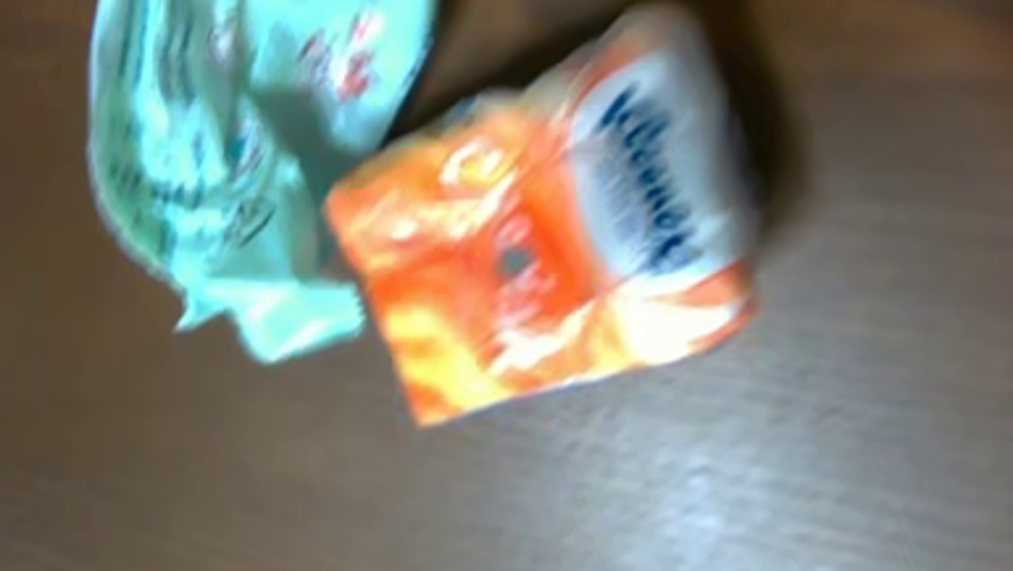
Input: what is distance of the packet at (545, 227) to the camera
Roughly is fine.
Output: 0.14 m
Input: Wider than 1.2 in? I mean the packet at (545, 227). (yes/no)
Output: yes
